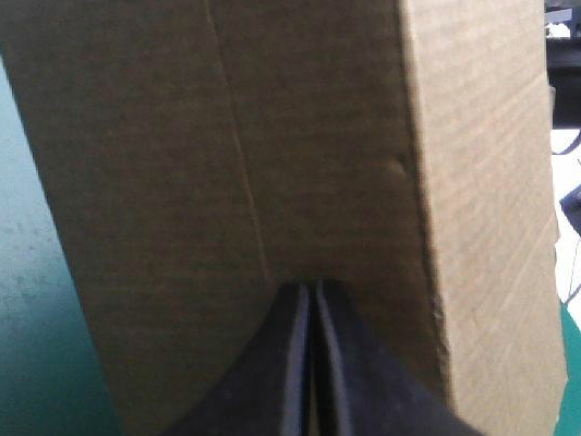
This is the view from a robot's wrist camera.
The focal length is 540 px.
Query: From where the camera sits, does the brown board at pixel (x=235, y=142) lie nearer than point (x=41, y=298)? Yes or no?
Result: yes
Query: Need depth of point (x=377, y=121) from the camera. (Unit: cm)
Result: 10.4 cm
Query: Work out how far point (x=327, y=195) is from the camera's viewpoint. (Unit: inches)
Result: 4.5 in
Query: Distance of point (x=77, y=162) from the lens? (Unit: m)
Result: 0.137 m
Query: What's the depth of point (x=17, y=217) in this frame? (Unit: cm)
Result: 42.5 cm
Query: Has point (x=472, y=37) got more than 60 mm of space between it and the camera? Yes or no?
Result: yes
